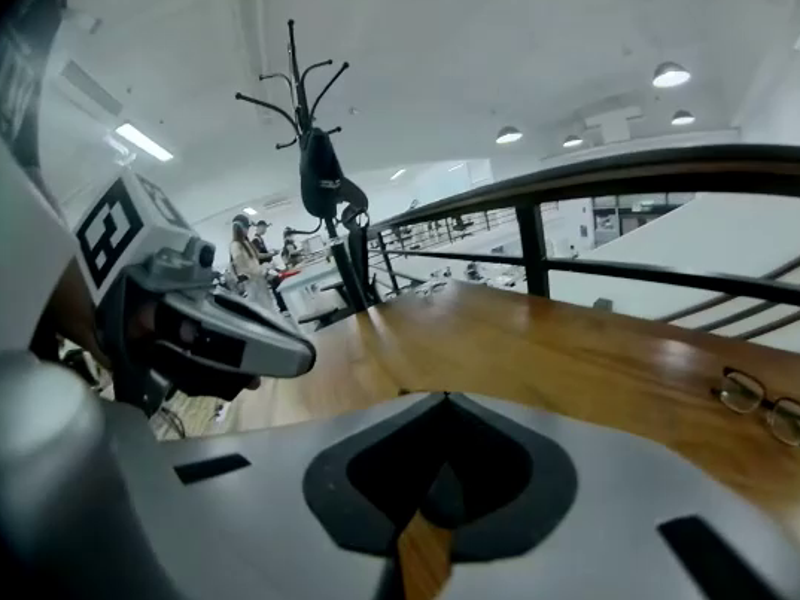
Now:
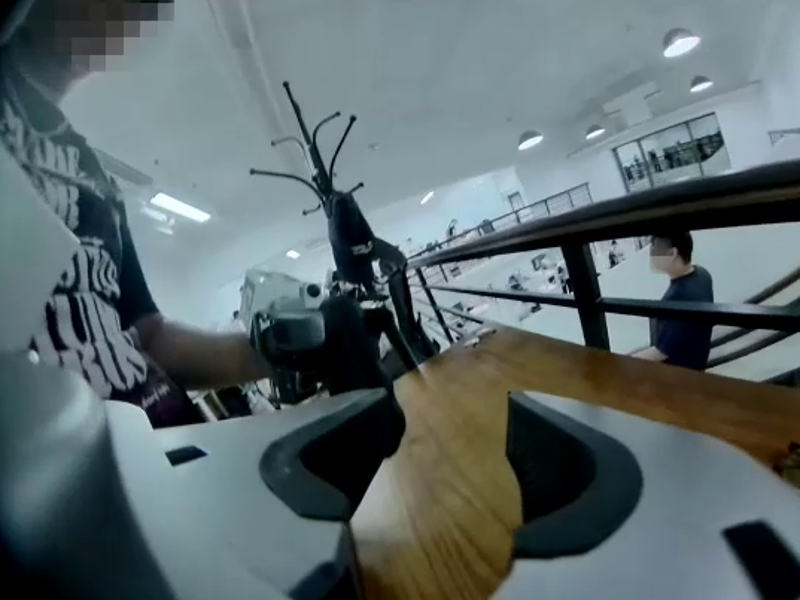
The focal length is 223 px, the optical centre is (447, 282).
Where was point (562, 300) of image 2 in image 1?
[511, 259]
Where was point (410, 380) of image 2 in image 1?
[358, 319]
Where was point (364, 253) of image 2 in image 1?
[331, 188]
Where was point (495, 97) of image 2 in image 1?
[484, 87]
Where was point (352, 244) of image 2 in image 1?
[321, 178]
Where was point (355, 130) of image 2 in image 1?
[338, 90]
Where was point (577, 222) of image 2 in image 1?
[531, 182]
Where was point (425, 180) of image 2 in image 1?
[399, 155]
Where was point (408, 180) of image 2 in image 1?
[382, 152]
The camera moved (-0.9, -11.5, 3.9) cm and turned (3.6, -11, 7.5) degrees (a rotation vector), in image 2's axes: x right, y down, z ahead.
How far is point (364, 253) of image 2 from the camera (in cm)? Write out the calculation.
In image 1: (331, 188)
Lens distortion: too large to triangulate
Depth by eye ≈ 63.4 cm
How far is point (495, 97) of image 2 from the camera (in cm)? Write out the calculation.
In image 1: (484, 87)
Lens distortion: too large to triangulate
Depth by eye ≈ 339.4 cm
